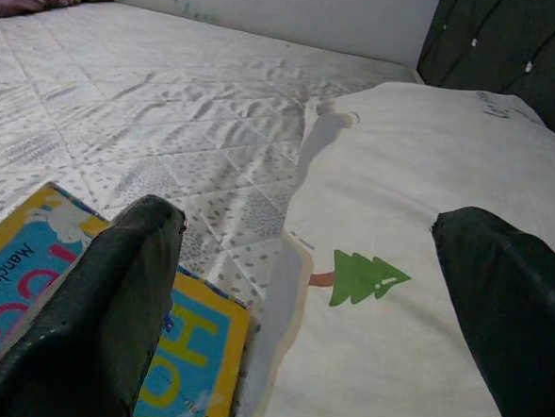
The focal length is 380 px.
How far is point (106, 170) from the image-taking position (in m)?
0.485

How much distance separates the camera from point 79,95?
660 mm

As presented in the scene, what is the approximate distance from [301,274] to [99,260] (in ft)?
0.630

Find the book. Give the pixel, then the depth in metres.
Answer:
[182, 350], 0.283 metres

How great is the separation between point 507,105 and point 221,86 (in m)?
0.555

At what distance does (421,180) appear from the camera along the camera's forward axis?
27.0 cm

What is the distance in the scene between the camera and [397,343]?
184 millimetres

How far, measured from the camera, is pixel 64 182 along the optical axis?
45.0 centimetres

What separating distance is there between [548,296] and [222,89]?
807mm

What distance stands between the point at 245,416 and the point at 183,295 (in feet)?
0.326

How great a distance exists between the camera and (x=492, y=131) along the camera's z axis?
324mm

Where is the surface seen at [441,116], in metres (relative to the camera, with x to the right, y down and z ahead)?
(0.151, -0.085, 0.354)

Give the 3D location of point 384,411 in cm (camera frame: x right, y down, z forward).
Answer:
(4.6, 8.8, 16.8)

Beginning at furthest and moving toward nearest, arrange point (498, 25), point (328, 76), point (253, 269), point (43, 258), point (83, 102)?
point (328, 76) > point (498, 25) > point (83, 102) > point (253, 269) > point (43, 258)

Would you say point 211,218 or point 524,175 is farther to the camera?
point 211,218

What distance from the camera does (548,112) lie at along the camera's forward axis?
20.63 inches

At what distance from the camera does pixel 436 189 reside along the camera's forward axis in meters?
0.258

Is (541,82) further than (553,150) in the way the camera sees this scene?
Yes
